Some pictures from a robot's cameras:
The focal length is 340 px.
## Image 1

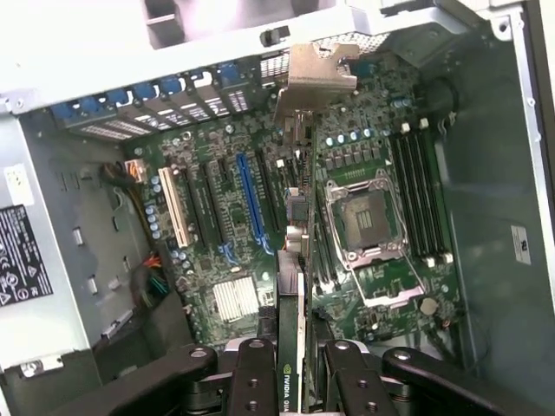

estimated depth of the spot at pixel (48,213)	227 millimeters
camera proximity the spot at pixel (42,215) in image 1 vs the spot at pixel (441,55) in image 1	the spot at pixel (42,215) in image 1
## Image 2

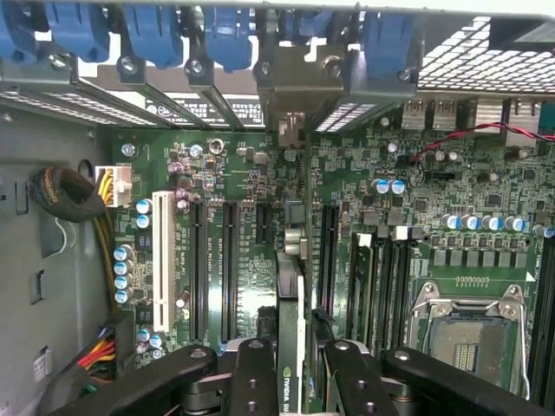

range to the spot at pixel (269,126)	195 millimeters
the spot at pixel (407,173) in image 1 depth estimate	371 millimeters
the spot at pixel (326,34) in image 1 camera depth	213 millimeters
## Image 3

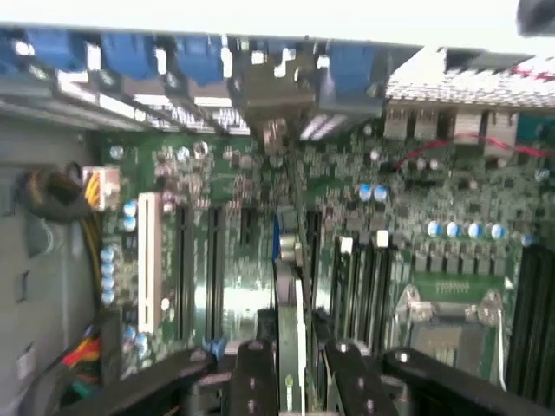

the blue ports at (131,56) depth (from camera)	92 millimeters
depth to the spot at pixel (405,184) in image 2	213 millimeters
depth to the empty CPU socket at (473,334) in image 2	222 millimeters
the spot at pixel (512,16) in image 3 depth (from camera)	64 millimeters
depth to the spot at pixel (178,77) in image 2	107 millimeters
